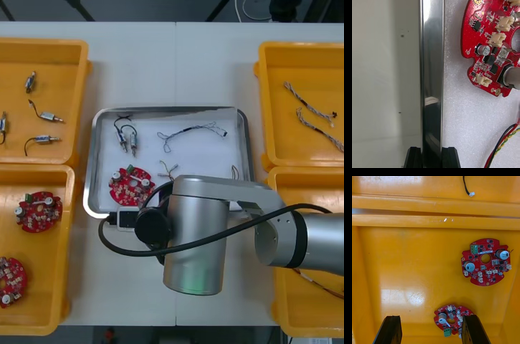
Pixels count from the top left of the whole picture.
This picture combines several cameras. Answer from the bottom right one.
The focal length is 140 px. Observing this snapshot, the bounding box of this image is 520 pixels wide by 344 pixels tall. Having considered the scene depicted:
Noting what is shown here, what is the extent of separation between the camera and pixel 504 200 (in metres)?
0.227

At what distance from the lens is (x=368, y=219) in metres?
0.169

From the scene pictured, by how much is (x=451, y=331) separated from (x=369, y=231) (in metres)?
0.278

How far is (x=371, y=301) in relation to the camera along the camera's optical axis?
0.293 m

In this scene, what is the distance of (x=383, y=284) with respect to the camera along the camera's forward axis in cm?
27.8

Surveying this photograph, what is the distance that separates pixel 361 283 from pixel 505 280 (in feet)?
0.927

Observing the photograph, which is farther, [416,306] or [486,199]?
[416,306]

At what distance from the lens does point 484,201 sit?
0.741ft

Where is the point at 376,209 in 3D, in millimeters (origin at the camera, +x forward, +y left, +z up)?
(165, 73, 63)

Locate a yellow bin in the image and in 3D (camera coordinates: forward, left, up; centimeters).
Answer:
[405, 261], at (26.1, 5.9, -0.4)

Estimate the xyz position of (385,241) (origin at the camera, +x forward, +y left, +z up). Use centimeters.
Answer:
(24.5, 9.1, 3.4)

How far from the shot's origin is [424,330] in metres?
0.326

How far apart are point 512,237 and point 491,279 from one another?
0.086m

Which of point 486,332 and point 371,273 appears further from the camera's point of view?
point 486,332

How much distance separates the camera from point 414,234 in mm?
242

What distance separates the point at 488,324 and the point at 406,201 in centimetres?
31.9

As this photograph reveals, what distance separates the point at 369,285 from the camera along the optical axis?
10.95 inches

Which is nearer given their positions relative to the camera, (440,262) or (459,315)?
(440,262)
